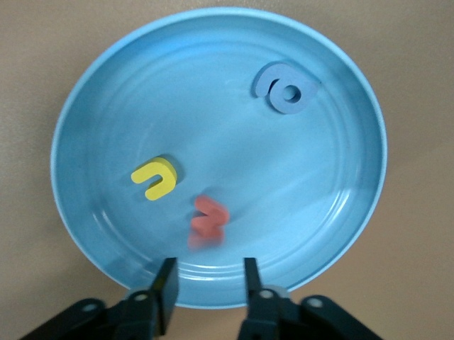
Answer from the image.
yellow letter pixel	(167, 174)
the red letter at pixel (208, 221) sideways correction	Left 0.3 cm
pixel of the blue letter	(286, 88)
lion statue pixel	No lion statue in this image
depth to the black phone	Black phone not visible
